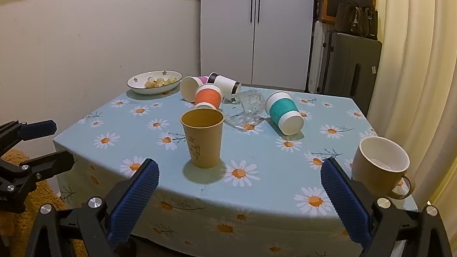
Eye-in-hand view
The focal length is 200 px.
Which direction on screen, down or up, brings the teal-sleeved cup at 280,105 to the tan mug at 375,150?
(1) down (2) up
1
Based on the image, is the teal-sleeved cup at 280,105 less than 3.3 inches across?
(1) Yes (2) No
1
Judging by the photo, is the orange-sleeved cup at 208,95 more to the left or more to the right than the tan mug?
(1) right (2) left
2
Which way does the tan mug need to move relative to the camera to reach the orange-sleeved cup at 208,95, farther or closer?
(1) closer (2) farther
2
As the camera sees it, how much left or right, up or down, and forward or back does the teal-sleeved cup at 280,105 need to travel to get to the orange-sleeved cup at 208,95?
(1) left by 6 inches; down by 1 inch; forward by 1 inch (2) left by 6 inches; up by 1 inch; forward by 1 inch (3) right by 6 inches; up by 1 inch; forward by 1 inch (4) right by 6 inches; down by 1 inch; forward by 1 inch
2
